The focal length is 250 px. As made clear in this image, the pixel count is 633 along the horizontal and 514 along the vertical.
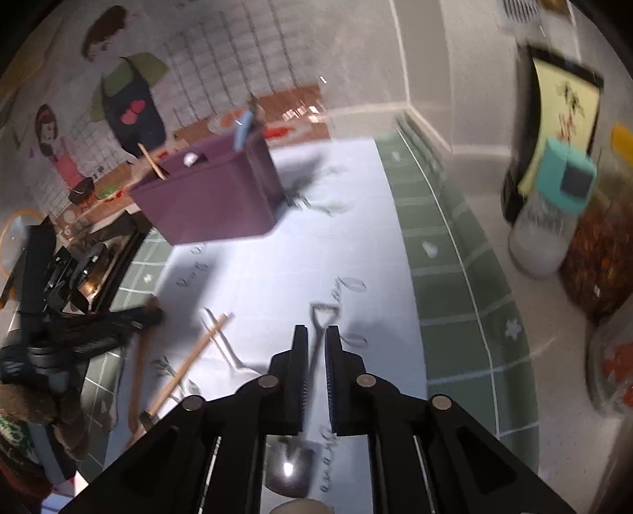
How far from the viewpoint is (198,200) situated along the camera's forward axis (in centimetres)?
24.3

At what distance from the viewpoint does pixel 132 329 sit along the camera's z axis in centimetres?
16.7

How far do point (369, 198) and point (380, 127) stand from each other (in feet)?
0.65

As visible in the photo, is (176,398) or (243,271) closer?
(176,398)

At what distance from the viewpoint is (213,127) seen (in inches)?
16.14

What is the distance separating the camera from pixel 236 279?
24.4 cm

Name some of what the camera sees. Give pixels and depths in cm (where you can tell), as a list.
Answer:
- metal shovel-shaped spoon [313,350]
- holder [213,197]: 23.9 cm

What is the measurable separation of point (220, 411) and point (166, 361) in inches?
7.18

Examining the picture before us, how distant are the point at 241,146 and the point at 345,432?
0.23m

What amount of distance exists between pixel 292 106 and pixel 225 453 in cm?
46.1

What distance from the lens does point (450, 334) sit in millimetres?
156

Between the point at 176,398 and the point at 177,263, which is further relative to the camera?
the point at 177,263

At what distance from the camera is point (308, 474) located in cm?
11.4

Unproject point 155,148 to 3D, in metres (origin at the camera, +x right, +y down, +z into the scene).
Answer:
(-0.364, -0.253, 0.434)

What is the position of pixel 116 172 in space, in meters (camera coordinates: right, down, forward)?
(-0.532, -0.237, 0.471)

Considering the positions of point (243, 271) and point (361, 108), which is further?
point (361, 108)

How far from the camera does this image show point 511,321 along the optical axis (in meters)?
0.13

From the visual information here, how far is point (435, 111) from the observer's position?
24.4 centimetres
